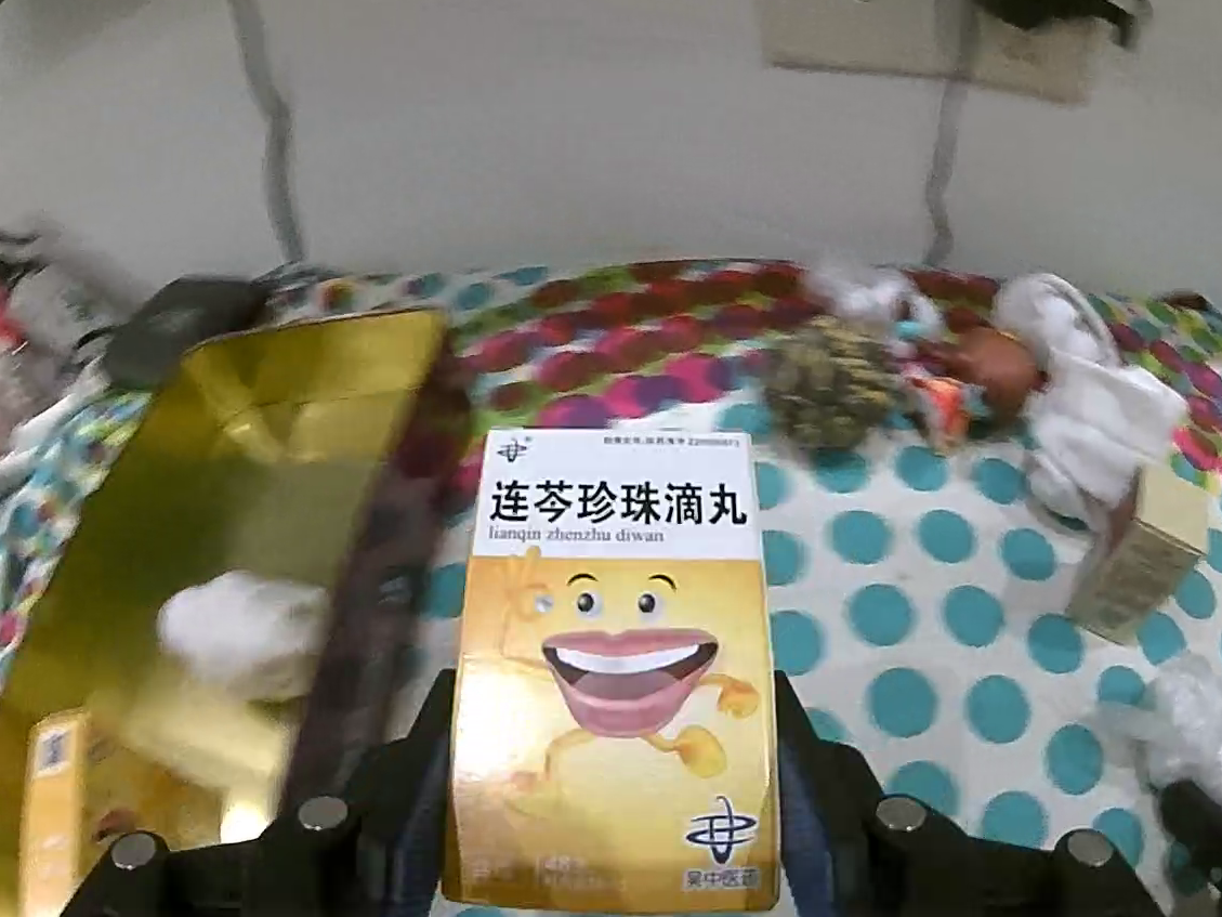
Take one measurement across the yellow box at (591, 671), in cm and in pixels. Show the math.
Physical size ≈ 5.1 cm
Edges: (458, 671), (771, 671)
Size in pixels = 771 - 458 = 313 px
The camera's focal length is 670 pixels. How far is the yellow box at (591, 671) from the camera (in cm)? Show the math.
Distance = focal length * physical size / size in pixels = 670 * 5.1 / 313 = 10.9 cm
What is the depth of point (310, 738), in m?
0.16
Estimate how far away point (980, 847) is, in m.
0.07
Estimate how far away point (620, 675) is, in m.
0.10
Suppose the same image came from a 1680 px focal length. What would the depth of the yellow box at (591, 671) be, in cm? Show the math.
Distance = focal length * physical size / size in pixels = 1680 * 5.1 / 313 = 27.4 cm
